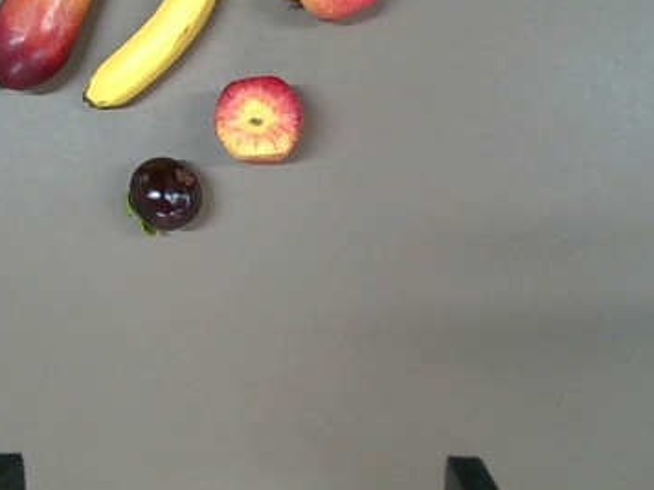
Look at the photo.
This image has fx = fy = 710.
1. How far away does the apple at column 259, row 122 sit from the point where this was shot?
I'd estimate 21.4 in.
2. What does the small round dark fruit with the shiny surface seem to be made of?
It looks like smooth, glossy plastic, like an artificial fruit, though that isn't certain.
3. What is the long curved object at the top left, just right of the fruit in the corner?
A yellow banana.
4. Guess how far the surface at column 50, row 347 is from the lens.
The camera is 24.7 in from the surface at column 50, row 347.
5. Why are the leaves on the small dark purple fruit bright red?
The leafy bits on the dark purple fruit are actually green, not red.
